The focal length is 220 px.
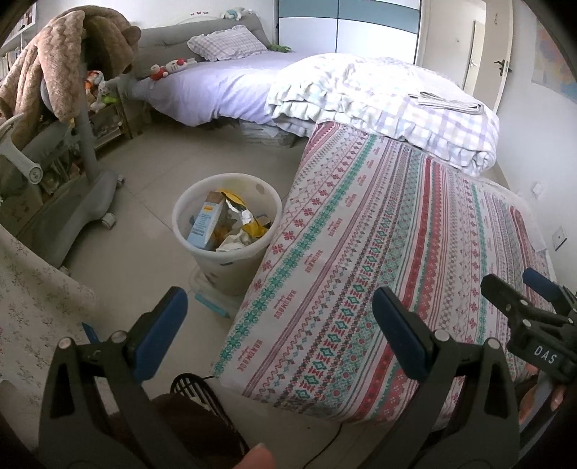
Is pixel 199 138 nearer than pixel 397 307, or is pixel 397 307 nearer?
pixel 397 307

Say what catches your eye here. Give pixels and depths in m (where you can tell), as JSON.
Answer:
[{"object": "blue-and-white carton", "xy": [206, 227], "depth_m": 0.362}, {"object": "patterned bed", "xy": [379, 253], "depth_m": 0.290}, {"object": "yellow foil wrapper", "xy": [240, 211], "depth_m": 0.365}, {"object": "black fan", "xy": [195, 388], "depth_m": 0.372}, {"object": "grey wheeled chair", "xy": [83, 202]}, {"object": "brown plush blanket", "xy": [54, 72]}]

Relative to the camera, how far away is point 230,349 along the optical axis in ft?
0.68

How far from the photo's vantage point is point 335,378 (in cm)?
18.3

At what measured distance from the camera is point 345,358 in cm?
19.8

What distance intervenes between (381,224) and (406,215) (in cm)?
6.5

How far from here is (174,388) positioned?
14.56 inches

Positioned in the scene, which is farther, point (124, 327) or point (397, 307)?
point (124, 327)

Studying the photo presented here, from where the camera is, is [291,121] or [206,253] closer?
[206,253]

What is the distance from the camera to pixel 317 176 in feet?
1.30

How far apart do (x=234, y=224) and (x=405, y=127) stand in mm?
454

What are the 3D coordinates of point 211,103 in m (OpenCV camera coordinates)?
(-0.303, -0.551, 0.846)

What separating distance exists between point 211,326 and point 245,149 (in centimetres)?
83.7

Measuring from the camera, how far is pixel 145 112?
4.356ft

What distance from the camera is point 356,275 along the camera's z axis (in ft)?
0.86

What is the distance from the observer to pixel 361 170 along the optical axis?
0.41 m

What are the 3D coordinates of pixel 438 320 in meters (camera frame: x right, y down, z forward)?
(0.207, 0.121, 0.216)

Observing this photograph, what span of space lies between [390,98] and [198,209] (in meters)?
0.53
